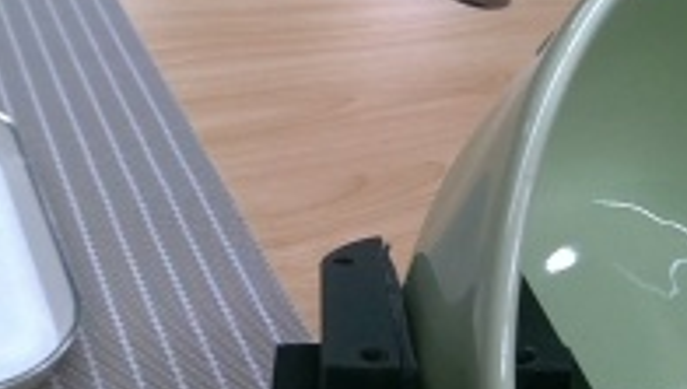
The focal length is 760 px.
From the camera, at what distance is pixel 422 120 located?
15.78 inches

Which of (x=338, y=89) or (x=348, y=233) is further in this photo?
(x=338, y=89)

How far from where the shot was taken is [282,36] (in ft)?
1.457

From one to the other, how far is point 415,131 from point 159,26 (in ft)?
0.511

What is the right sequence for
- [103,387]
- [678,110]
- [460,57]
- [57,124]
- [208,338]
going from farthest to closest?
[460,57]
[57,124]
[208,338]
[103,387]
[678,110]

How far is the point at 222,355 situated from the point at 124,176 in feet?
0.342

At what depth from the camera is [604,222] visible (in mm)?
168

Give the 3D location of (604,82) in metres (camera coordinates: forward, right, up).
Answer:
(0.148, 0.050, 0.021)

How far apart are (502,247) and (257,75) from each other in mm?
344

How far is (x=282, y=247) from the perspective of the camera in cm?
31.2

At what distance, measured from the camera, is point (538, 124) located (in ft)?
0.264

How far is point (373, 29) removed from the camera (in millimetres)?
467

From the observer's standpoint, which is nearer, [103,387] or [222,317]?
[103,387]

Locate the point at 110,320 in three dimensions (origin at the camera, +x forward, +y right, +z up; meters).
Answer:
(0.268, -0.083, -0.045)

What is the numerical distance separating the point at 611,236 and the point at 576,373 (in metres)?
0.097

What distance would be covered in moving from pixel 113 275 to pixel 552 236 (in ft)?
0.588

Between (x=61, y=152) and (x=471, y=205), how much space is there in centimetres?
28.5

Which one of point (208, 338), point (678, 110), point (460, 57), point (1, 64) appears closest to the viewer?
point (678, 110)

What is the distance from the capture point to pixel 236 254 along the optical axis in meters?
0.303

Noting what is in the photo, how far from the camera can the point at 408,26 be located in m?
0.480

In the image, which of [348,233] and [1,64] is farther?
[1,64]

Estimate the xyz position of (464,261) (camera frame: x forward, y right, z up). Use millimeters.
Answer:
(81, 13, -7)

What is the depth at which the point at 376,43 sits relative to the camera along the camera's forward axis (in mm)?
455
